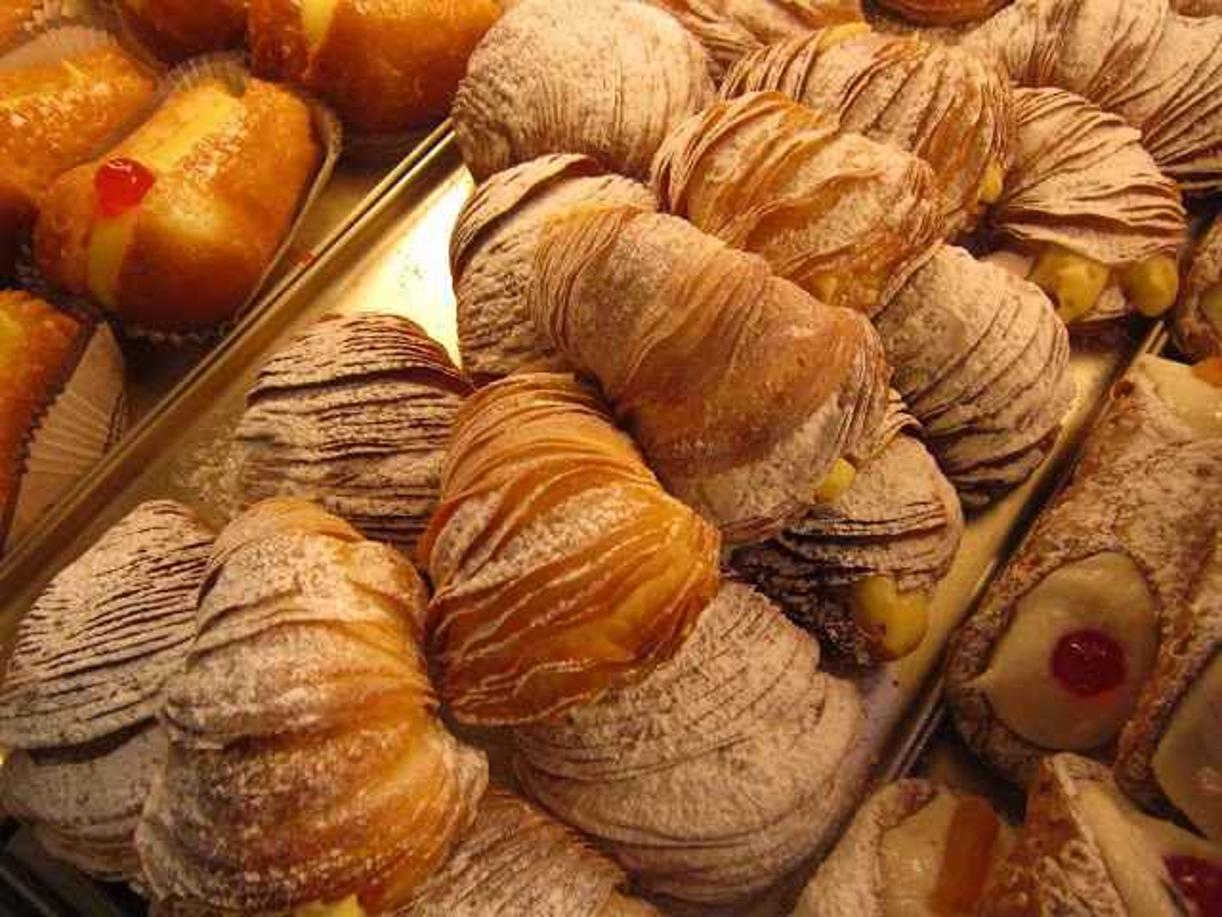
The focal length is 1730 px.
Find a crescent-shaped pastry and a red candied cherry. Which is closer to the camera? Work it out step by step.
Crescent-shaped pastry: pixel (554, 554), depth: about 39.1 cm
Red candied cherry: pixel (1089, 663), depth: about 44.2 cm
Compare the depths: 39.1 < 44.2
Closer to the camera: crescent-shaped pastry
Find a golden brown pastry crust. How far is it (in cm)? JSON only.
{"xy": [741, 365], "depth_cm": 41.2}
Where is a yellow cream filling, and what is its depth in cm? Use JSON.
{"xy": [157, 161], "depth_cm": 54.8}
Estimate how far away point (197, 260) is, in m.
0.538
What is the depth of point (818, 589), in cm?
46.4
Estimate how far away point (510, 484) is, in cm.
39.8
